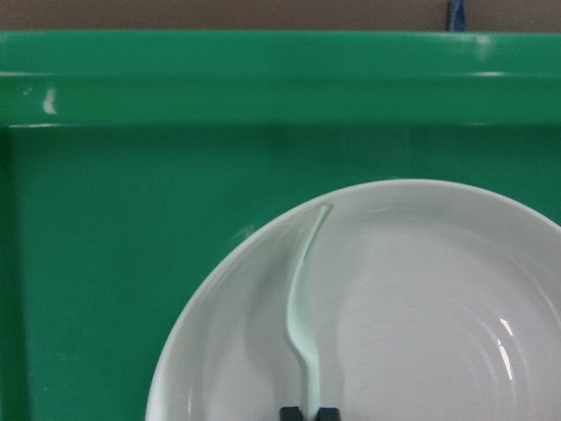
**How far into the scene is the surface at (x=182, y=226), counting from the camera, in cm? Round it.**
16 centimetres from the camera.

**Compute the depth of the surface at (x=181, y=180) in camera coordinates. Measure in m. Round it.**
Roughly 0.15 metres.

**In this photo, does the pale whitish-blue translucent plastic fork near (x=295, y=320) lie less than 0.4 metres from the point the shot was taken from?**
Yes.

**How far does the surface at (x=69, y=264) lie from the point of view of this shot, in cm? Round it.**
About 16 centimetres from the camera.

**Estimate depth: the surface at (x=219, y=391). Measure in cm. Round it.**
Approximately 15 centimetres.

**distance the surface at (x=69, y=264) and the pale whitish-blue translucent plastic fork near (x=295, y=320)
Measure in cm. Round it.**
Somewhere around 9 centimetres.

